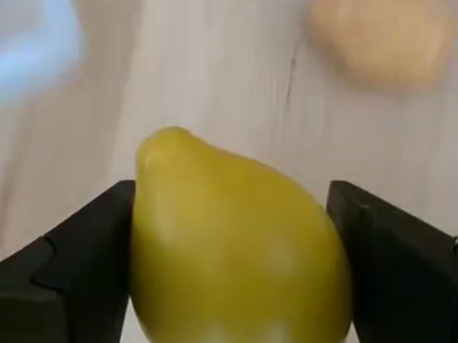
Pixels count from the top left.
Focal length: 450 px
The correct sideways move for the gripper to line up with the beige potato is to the right.
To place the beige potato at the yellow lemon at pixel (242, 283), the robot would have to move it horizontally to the left in the image.
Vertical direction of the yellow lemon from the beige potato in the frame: down
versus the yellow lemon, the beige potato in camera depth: farther
